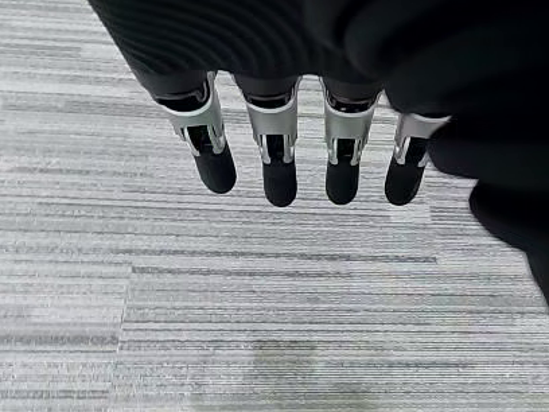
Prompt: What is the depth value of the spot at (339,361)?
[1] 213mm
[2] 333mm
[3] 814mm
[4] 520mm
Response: [4]

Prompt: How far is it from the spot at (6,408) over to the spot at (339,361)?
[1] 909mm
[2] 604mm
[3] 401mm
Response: [3]

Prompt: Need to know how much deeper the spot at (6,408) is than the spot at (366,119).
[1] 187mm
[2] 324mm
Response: [2]

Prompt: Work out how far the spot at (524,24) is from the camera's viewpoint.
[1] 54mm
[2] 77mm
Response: [1]

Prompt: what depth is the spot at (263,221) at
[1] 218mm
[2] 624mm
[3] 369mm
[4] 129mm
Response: [2]

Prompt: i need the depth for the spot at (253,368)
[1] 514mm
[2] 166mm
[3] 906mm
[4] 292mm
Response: [1]

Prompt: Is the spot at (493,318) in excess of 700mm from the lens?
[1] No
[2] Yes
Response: [1]

